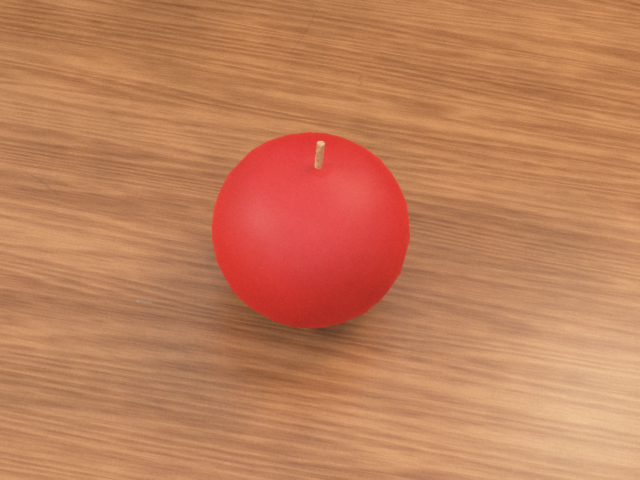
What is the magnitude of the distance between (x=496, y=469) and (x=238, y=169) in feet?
0.435

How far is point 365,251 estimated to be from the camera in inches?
9.89

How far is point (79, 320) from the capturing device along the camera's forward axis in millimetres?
286

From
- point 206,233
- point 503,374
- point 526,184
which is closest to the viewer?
point 503,374

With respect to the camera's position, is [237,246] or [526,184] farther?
[526,184]

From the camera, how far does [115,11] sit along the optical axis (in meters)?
0.404

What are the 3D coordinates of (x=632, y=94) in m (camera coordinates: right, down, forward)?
(0.157, -0.073, 0.396)

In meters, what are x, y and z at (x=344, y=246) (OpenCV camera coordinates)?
(0.008, 0.002, 0.248)

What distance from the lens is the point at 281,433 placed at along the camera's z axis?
26.5 cm

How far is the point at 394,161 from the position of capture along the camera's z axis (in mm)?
352

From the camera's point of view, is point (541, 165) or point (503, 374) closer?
point (503, 374)

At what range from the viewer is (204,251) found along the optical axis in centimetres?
31.1

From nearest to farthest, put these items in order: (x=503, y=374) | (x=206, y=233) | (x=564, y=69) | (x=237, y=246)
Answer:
(x=237, y=246), (x=503, y=374), (x=206, y=233), (x=564, y=69)

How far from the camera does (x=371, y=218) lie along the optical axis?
0.828ft

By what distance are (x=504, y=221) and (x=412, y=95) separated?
85 millimetres

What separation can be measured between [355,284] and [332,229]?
0.021 metres

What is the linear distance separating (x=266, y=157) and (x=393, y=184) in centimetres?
4.4

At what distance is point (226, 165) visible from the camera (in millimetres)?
341

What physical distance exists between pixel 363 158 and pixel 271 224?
41mm

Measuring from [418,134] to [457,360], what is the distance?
120 mm

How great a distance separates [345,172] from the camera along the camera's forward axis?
10.07 inches

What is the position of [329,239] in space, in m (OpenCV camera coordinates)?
(0.003, 0.000, 0.247)
